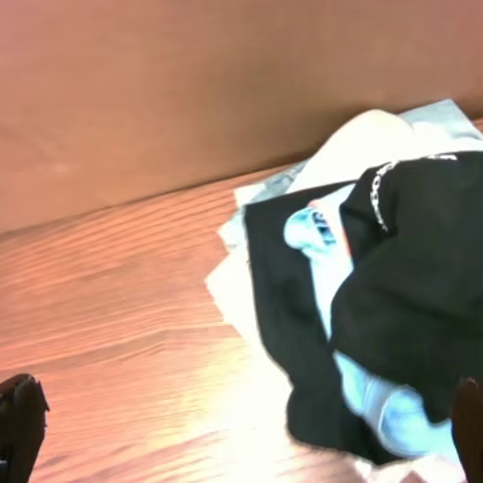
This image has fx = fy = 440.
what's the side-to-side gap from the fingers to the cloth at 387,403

Right by 8.2 centimetres.

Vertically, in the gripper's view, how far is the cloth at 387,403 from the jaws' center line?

Down by 12.3 centimetres.

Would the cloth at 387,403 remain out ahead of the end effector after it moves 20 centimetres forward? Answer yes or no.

No.

